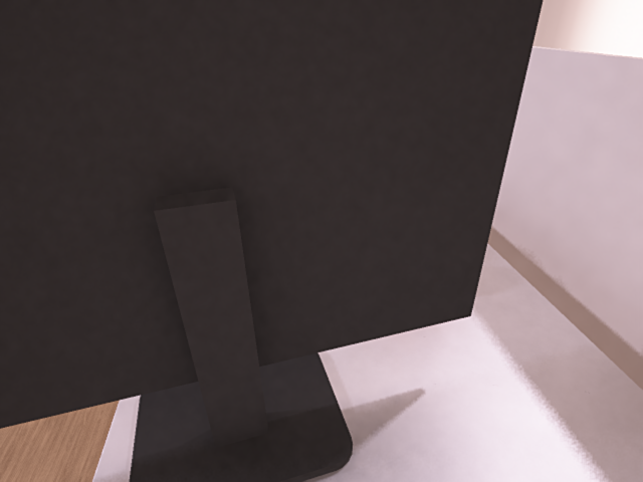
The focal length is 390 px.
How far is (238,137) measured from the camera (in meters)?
0.282

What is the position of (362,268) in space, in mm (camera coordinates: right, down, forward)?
(39, 27, 375)

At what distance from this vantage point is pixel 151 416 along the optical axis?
1.420 feet

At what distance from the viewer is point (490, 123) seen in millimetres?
338

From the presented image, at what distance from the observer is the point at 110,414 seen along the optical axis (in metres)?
1.364

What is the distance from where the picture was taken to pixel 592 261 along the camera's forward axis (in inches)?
24.81

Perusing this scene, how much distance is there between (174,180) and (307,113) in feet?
0.360

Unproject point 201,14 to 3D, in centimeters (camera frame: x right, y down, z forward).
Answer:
(-7.4, -14.0, 24.0)

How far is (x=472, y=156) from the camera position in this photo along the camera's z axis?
0.350m

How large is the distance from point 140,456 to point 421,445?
28.9 cm

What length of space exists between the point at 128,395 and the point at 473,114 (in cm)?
40.3

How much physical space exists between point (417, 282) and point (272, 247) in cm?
16.3

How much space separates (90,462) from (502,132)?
1.471 meters

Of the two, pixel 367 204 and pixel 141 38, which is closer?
pixel 141 38

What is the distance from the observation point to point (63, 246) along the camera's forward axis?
0.931ft

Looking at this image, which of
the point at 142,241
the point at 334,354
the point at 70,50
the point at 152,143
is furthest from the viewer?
the point at 334,354

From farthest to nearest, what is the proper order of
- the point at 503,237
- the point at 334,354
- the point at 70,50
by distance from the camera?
the point at 503,237, the point at 334,354, the point at 70,50

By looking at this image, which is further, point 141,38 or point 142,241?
point 142,241

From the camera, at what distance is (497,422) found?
42.9 centimetres

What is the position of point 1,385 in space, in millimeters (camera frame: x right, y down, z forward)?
(-266, 120, 323)

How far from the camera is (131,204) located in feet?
0.929

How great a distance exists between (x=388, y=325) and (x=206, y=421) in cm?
22.5

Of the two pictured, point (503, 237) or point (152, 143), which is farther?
point (503, 237)
